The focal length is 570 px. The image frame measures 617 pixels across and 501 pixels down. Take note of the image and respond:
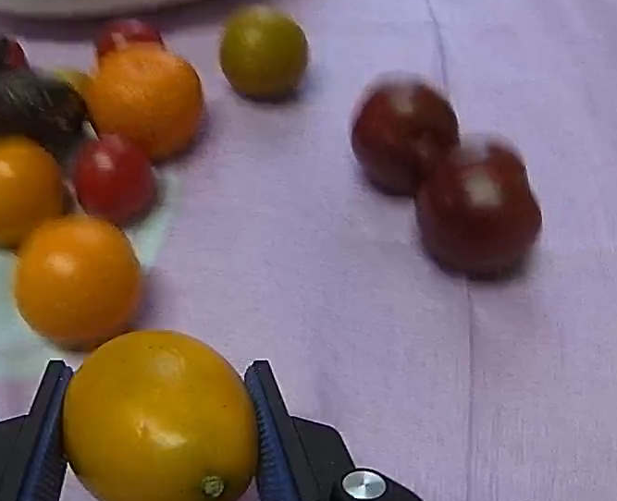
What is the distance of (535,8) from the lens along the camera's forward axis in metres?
0.28

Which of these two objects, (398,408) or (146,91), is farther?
(146,91)

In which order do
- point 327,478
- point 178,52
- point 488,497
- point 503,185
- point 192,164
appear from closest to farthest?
point 327,478 → point 488,497 → point 503,185 → point 192,164 → point 178,52

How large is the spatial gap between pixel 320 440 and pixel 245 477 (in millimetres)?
14

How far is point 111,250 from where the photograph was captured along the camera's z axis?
0.15 meters

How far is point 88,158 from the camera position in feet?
0.59

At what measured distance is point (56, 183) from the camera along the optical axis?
0.602 ft

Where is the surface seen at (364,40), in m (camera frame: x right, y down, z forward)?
(0.031, -0.101, 0.265)

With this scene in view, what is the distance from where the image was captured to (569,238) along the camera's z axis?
0.627ft

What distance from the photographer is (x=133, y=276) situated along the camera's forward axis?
0.519 feet

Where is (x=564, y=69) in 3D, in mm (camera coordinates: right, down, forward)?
(130, -84, 249)

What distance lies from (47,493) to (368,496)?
51 mm

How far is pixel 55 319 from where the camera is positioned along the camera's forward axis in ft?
0.49

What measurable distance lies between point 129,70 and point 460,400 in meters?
0.16

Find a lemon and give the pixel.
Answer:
(160, 427)

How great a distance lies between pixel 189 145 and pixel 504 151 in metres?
0.12

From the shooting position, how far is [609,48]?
0.859 feet

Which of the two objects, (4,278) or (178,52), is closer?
(4,278)
